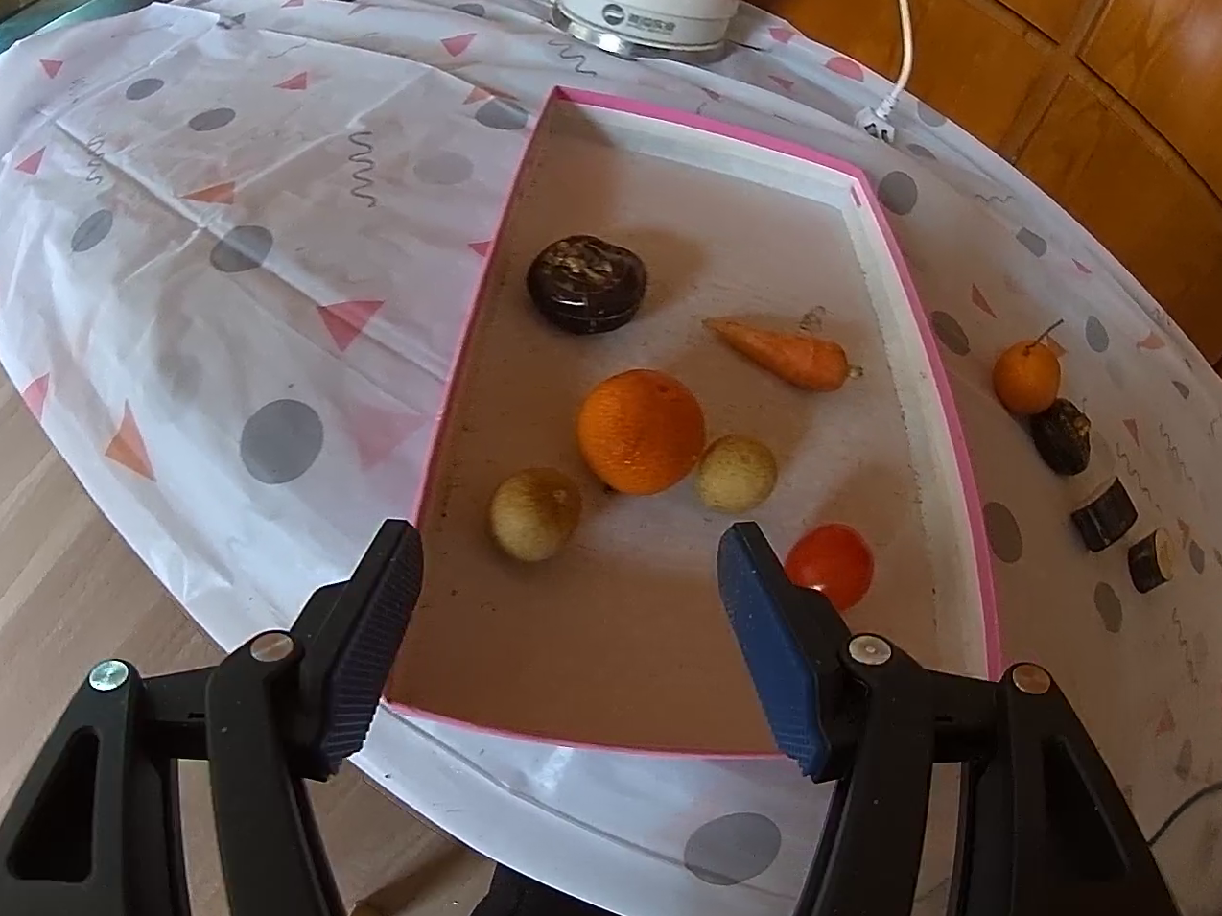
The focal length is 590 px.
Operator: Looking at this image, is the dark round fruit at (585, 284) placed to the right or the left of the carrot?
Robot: Left.
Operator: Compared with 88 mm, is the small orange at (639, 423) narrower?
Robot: Yes.
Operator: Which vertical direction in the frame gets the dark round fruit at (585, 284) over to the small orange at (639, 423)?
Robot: Down.
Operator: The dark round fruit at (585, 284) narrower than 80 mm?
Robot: Yes.
